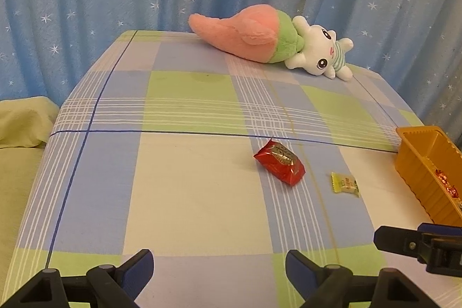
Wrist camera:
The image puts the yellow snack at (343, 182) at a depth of 32.4 cm.
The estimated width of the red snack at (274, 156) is 3.5 cm.
